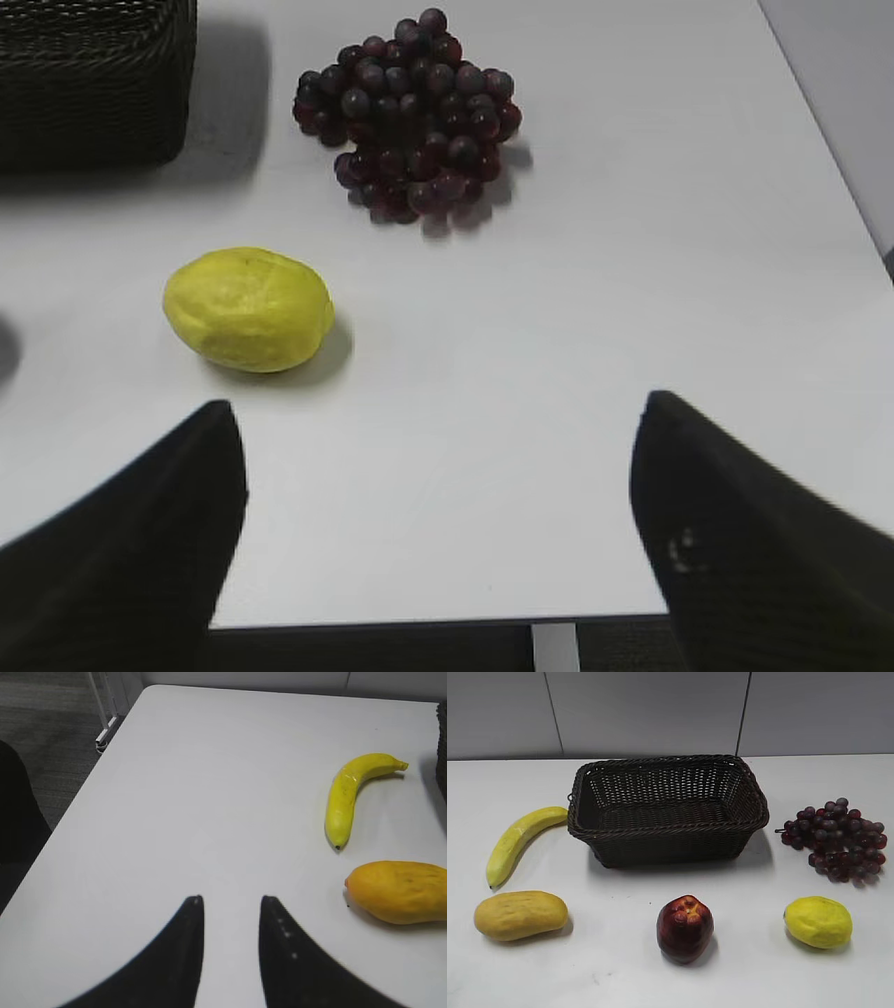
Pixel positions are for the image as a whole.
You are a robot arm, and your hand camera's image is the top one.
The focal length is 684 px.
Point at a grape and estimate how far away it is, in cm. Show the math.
Location: (413, 118)
Edges: (362, 42), (474, 203)
Span in pixels = √((474 - 362)² + (203 - 42)²) = 196 px
Physical span ≈ 13.3 cm
Depth = focal length × physical span / span in pixels = 684 × 13.3 / 196 = 46.4 cm
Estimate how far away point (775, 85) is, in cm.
49.3
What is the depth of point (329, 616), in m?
0.297
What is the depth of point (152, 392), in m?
0.363
